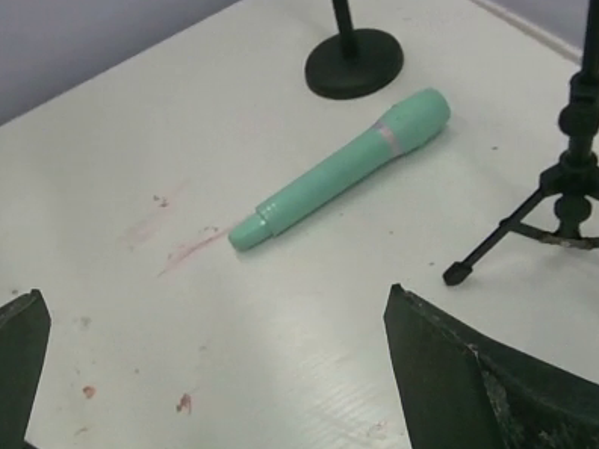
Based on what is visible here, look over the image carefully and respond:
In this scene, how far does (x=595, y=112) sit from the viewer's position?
1.138 ft

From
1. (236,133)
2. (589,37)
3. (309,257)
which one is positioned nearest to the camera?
(589,37)

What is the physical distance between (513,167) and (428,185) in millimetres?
73

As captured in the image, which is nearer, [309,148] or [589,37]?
[589,37]

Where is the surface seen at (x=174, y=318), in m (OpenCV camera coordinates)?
(-0.112, 0.084, 0.523)

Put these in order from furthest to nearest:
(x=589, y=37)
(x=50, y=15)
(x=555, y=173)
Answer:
(x=50, y=15) > (x=555, y=173) > (x=589, y=37)

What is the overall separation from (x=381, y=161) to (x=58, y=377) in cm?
35.2

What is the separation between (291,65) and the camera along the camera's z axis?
0.718 meters

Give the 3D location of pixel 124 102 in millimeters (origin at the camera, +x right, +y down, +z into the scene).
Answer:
(-229, -160, 760)

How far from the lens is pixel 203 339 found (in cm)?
50.1

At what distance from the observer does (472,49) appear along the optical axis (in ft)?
2.145

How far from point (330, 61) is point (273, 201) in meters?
0.222

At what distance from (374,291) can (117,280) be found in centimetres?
25.0

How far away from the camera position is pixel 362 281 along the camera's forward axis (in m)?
0.500

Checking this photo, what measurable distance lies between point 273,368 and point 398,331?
0.342 m

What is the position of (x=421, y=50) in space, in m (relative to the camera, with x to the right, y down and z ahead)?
(0.133, -0.192, 0.673)

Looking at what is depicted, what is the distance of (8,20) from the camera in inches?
30.18

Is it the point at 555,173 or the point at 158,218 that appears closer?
the point at 555,173

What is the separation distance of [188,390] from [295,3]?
0.550 m

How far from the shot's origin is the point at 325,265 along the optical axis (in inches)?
20.48

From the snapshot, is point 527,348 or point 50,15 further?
point 50,15

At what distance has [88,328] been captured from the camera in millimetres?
538

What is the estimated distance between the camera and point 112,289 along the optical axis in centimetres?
56.1
